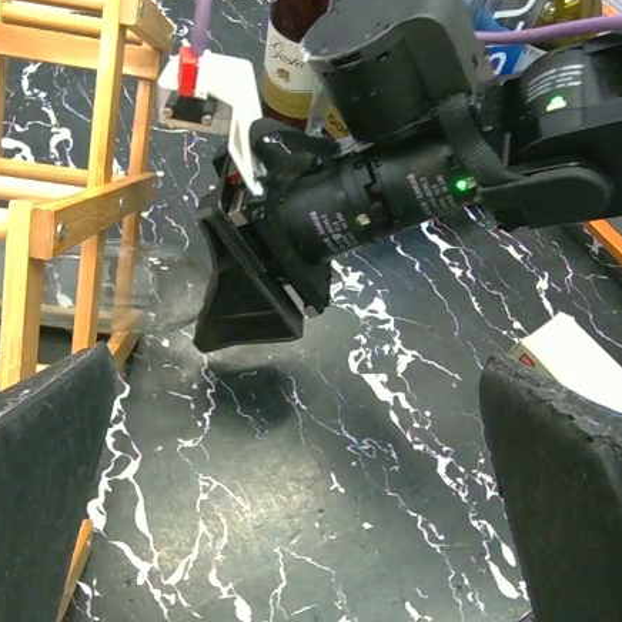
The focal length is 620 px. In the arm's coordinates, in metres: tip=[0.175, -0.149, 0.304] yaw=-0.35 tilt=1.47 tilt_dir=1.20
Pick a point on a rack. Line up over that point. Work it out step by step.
Rack: at (17, 216)
Going straight down, the gripper lands at: (224, 568)
Error right in the picture ≈ -0.097 m
Error up in the picture ≈ 0.083 m
Picture right, in the arm's axes = (cos(yaw), sin(yaw)) = (cos(-0.35), sin(-0.35)) = (0.939, -0.343)
Picture up, in the arm's axes = (-sin(yaw), cos(yaw)) = (0.343, 0.939)
Move = error right × picture right + error up × picture up = -0.097 × (0.939, -0.343) + 0.083 × (0.343, 0.939) = (-0.063, 0.111) m
New position = tip + move = (0.175, -0.149) + (-0.063, 0.111) = (0.112, -0.038) m
Length of the move = √((-0.063)² + 0.111²) = 0.128 m
Lined up before moving (within 0.02 m)? 0.128 ≥ 0.02, so no
